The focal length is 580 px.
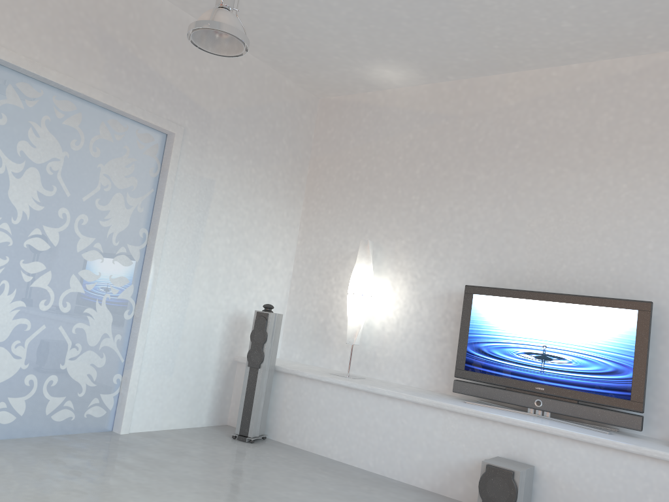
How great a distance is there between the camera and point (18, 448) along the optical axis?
12.5 ft

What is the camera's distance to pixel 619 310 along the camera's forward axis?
13.3ft

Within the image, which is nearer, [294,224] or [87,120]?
[87,120]

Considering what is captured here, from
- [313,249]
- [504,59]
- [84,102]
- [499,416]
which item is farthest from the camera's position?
[313,249]

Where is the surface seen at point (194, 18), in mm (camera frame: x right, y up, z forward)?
(-1202, 1992, 4970)

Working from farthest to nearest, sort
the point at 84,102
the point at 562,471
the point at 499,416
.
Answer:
the point at 84,102 → the point at 499,416 → the point at 562,471

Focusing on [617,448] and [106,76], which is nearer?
[617,448]

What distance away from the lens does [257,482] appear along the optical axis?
3.85 metres

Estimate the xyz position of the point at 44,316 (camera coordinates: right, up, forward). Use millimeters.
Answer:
(-2074, -465, 4147)

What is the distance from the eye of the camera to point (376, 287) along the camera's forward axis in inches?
218

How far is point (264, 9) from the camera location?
466cm

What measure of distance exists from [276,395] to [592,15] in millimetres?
3949

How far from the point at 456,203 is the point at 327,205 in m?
1.45

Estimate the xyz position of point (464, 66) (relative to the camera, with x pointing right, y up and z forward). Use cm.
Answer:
(115, 163, 514)

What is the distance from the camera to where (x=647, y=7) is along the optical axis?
12.8 ft

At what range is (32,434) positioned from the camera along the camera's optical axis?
4.11 m

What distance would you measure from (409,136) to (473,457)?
118 inches

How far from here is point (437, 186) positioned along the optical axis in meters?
5.34

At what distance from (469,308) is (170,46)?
3265 mm

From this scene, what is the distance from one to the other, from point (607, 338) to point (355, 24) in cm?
307

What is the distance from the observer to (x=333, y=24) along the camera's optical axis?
15.5 ft

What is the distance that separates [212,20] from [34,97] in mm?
1509

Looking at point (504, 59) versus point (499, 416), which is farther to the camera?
point (504, 59)
